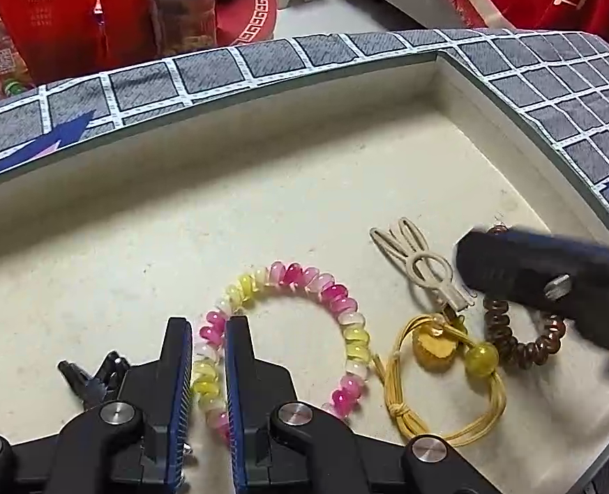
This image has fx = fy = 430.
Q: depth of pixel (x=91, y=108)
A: 22.5 cm
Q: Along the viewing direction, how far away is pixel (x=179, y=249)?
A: 17.7 cm
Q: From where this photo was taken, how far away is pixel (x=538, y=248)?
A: 10.0 cm
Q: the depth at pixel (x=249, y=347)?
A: 10.5 cm
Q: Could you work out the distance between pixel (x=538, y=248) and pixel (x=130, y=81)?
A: 23.9 cm
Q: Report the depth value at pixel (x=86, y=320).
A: 15.4 cm
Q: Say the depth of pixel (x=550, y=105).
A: 28.2 cm
